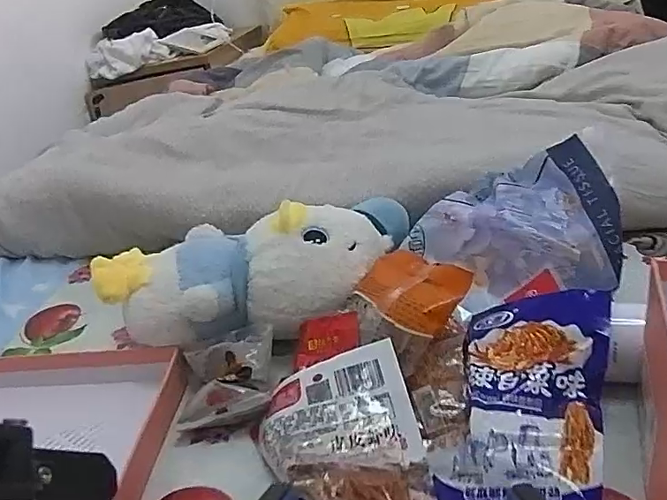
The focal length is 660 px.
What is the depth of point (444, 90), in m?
1.011
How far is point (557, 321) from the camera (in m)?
0.453
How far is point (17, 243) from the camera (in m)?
0.748
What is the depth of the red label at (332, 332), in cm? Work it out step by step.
Physical span ≈ 5.1 cm
Opposite edges: (297, 347), (357, 322)
Span in pixels = √((357 − 297)² + (347 − 322)²) = 65 px
Depth = focal length × physical span ÷ span in pixels = 660 × 5.1 ÷ 65 = 51.8 cm
